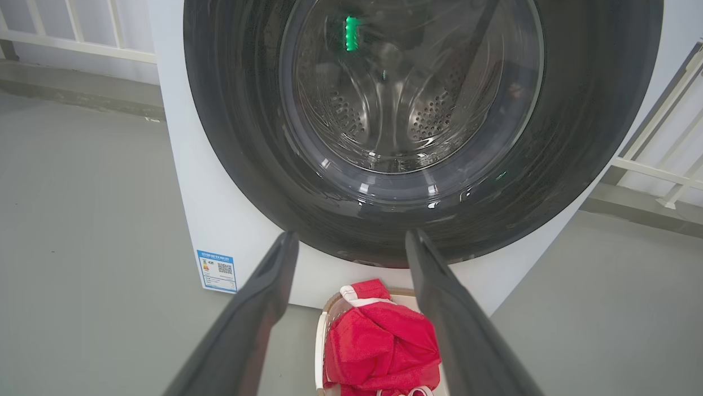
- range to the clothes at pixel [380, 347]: 17.2in.
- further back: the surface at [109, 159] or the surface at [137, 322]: The surface at [109, 159].
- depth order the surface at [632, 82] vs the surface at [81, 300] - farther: The surface at [81, 300].
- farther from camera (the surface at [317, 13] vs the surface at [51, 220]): The surface at [51, 220].
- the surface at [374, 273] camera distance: 19.7in.
